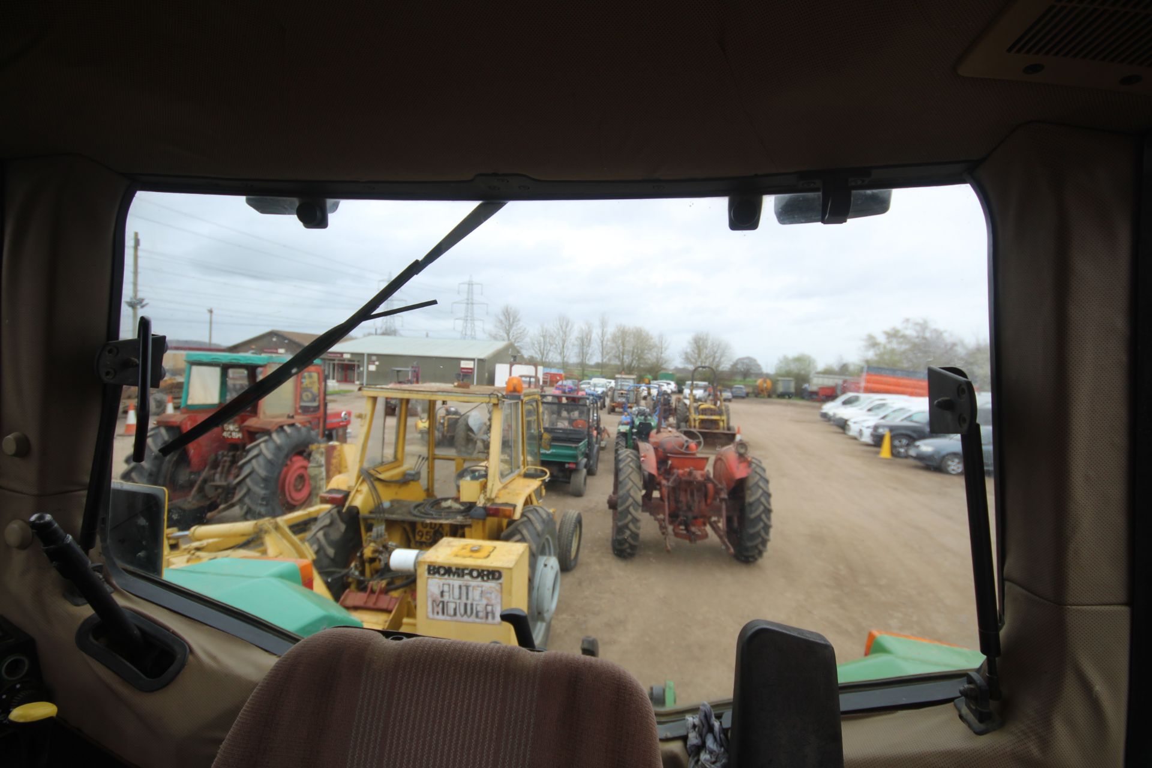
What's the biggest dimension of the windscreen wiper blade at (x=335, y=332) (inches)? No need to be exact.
22 inches
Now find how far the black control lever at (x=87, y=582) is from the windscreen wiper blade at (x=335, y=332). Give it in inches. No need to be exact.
16 inches
